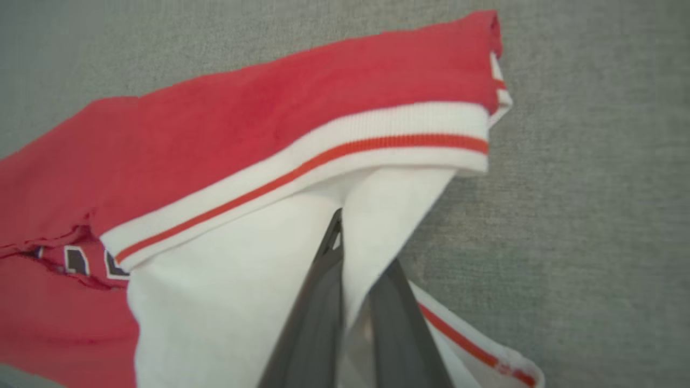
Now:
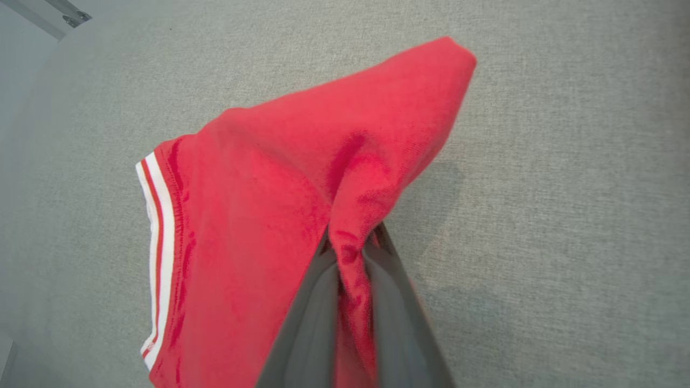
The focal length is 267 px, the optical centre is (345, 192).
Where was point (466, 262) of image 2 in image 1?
[531, 143]
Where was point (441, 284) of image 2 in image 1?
[496, 183]
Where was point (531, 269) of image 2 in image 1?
[637, 136]
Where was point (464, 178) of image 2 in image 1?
[510, 21]
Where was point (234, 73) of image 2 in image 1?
out of view
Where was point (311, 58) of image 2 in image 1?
out of view
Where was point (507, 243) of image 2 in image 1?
[594, 104]
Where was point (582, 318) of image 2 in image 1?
out of view
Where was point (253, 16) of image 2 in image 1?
out of view
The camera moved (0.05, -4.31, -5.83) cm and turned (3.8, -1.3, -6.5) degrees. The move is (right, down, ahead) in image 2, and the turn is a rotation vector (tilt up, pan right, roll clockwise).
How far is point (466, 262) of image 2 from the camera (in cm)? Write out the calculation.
In image 1: (531, 143)
Lens distortion: small
Without the rotation = (531, 143) rotated by (-3.8, 1.3, 6.5) degrees = (542, 182)
Shift in y = 182 − 262 = -80 px
Pixels from centre = 182 − 192 = -10 px
Depth = (focal length × move down − pixels from centre × move ahead) / shift = (267 × (-4.31) − (-10) × (-5.83)) / (-80) = (-1150.77 − 58.3) / (-80) = -1209.07 / (-80) = 15.1 cm
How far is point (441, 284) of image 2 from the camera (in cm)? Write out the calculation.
In image 1: (496, 183)
Lens distortion: small
Without the rotation = (496, 183) rotated by (-3.8, 1.3, 6.5) degrees = (503, 218)
Shift in y = 218 − 284 = -66 px
Pixels from centre = 218 − 192 = 26 px
Depth = (focal length × move down − pixels from centre × move ahead) / shift = (267 × (-4.31) − 26 × (-5.83)) / (-66) = (-1150.77 − (-151.58)) / (-66) = -999.19 / (-66) = 15.1 cm
